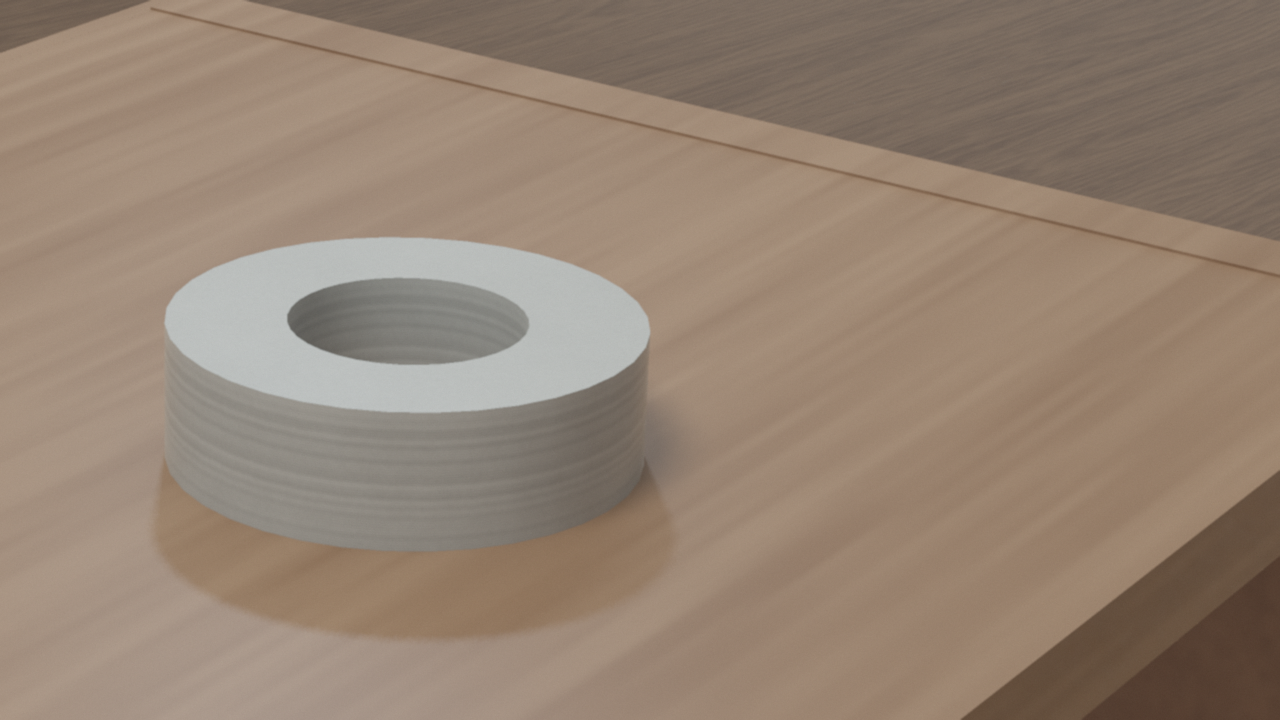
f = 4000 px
The z-distance from the camera to pixel (845, 456) is 54.0 cm.
The distance between the lens and pixel (1209, 668) is 64.1 cm.
The z-distance from the camera to pixel (1149, 172) is 371.0 cm.
Depth-wise, of pixel (989, 451) and pixel (871, 139), the nearer is pixel (989, 451).
